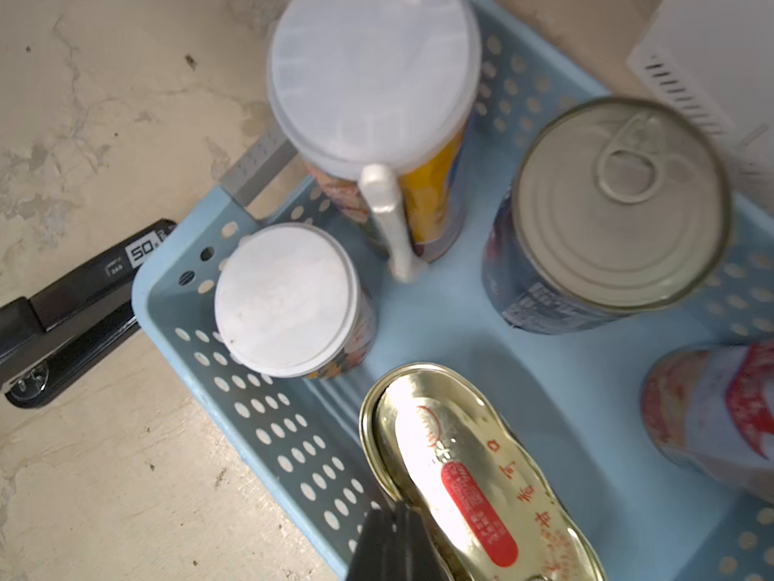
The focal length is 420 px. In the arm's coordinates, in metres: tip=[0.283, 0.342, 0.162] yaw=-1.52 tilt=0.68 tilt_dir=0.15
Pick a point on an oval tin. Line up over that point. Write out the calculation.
Oval tin: pixel (487, 511)
Spot straight below the gripper: (395, 537)
Error right in the picture ≈ 0.034 m
Error up in the picture ≈ -0.020 m, after correcting for the viewing angle (in raw pixels, the point is above the landing spot)
Picture right, in the arm's axes = (cos(yaw), sin(yaw)) = (cos(-1.52), sin(-1.52)) = (0.051, -0.999)
Picture up, in the arm's axes = (-sin(yaw), cos(yaw)) = (0.999, 0.051)
Move = error right · picture right + error up · picture up = 0.034 · (0.051, -0.999) + (-0.020) · (0.999, 0.051) = (-0.018, -0.035) m
Goal = tip + move = (0.283, 0.342) + (-0.018, -0.035) = (0.265, 0.307) m
Length of the move = √((-0.018)² + (-0.035)²) = 0.039 m
Already lined up (within 0.02 m)? 0.039 ≥ 0.02, so no
